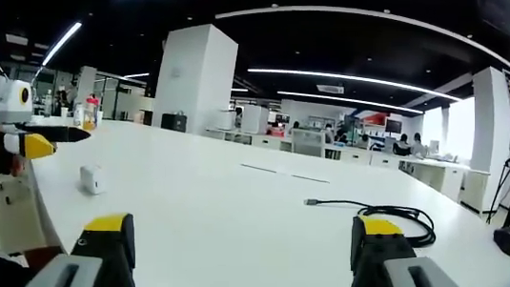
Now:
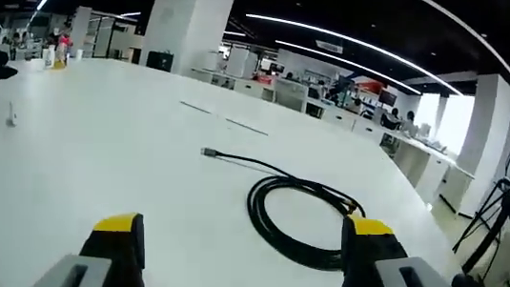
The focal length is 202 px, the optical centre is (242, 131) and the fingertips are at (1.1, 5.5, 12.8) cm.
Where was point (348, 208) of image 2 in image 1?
[414, 215]
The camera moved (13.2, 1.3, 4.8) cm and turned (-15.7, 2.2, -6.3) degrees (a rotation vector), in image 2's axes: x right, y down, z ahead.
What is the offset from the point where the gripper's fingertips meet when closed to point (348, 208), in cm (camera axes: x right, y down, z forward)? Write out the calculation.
Match in image 1: (414, 215)
Lens distortion: too large to triangulate
Depth by eye ≈ 29.9 cm
Right of the camera ≈ 18.5 cm
Down from the camera ≈ 13.5 cm
From the fingertips = (right, down, depth) - fingertips = (18.5, 13.5, 29.9) - (1.1, 5.5, 12.8) = (17.4, 8.0, 17.1) cm
Is that point where the fingertips would close? no
